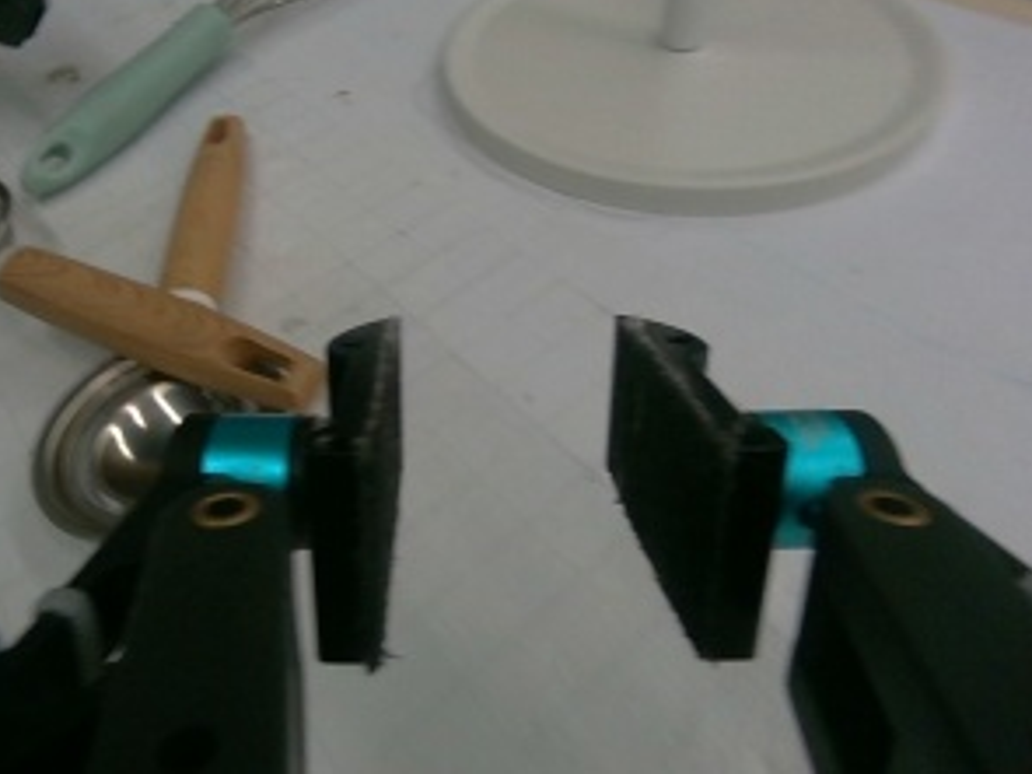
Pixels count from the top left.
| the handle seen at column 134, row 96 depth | 13.4 in |
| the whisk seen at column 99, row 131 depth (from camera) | 12.9 in |
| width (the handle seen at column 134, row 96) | 1.0 in |
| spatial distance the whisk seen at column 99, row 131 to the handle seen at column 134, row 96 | 1.0 in |
